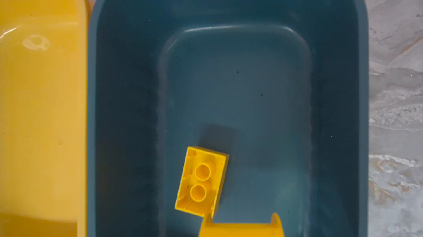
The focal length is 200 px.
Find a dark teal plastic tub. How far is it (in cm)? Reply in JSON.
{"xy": [127, 89], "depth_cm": 14.5}
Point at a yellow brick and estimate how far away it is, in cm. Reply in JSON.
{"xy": [201, 179], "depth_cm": 15.7}
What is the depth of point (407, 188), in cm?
17.0
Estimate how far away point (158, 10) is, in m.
0.149
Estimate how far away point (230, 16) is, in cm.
16.6
